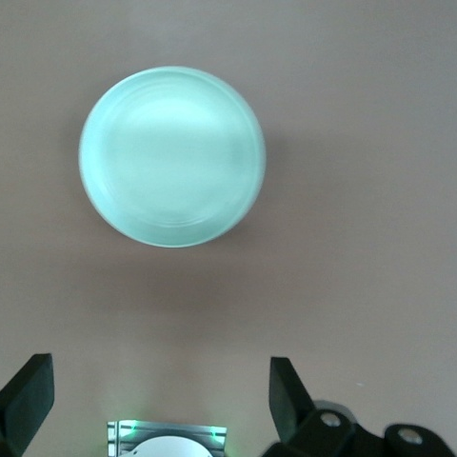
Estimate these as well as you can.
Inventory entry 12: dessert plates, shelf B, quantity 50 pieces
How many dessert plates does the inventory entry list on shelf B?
The entry lists 50 pieces.
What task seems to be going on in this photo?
The task isn't clear, but the open gripper may be about to approach the dish.
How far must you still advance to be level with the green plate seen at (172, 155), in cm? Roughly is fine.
Looks like 27 cm.
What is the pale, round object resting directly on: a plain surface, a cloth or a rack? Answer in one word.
Surface
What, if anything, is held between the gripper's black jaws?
Nothing held
